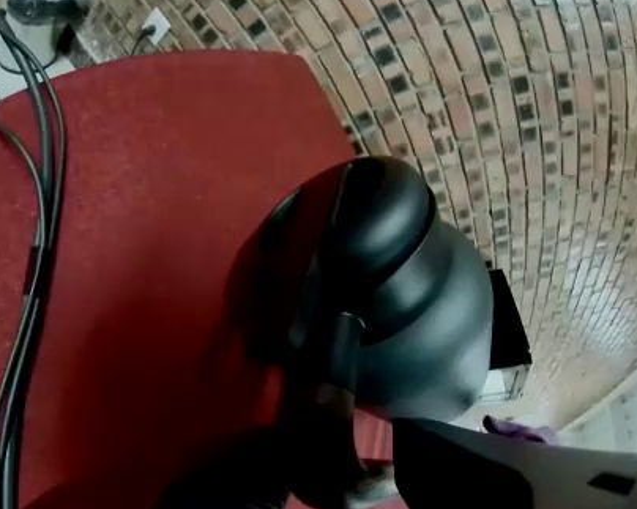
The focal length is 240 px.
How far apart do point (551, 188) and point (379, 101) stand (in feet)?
1.908

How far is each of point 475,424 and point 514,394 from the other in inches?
33.62

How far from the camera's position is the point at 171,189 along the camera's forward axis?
0.119 m

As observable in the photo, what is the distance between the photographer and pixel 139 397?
3.03 inches

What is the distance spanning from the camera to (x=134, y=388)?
0.254ft

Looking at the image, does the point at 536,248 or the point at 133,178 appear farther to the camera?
the point at 536,248

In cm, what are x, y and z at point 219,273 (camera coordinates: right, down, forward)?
(-5.7, 1.0, 13.3)

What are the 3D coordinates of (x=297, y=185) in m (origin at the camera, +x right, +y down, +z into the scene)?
(-0.021, -0.067, 0.229)

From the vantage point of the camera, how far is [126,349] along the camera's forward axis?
0.266 feet

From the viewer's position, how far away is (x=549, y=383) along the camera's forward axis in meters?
1.268

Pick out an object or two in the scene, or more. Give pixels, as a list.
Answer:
- dark kettle (396, 297)

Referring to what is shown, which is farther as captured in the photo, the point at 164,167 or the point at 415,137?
the point at 415,137

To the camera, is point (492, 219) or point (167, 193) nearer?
point (167, 193)

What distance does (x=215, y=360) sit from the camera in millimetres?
114

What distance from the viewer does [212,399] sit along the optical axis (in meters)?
0.103

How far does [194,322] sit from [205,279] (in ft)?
0.079

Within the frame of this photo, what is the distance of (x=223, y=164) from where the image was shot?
6.11 inches

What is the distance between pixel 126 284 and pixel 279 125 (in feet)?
0.672
